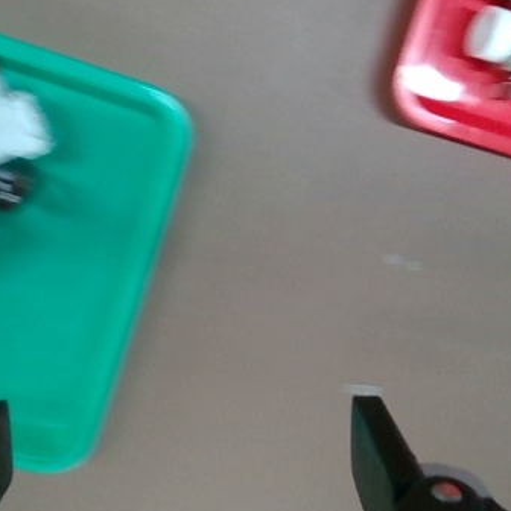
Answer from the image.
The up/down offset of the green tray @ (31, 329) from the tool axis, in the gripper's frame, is 3.2 inches down.
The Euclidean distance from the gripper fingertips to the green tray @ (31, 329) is 14.0 inches.
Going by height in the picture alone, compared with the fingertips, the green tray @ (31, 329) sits higher.
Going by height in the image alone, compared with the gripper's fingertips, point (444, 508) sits lower.
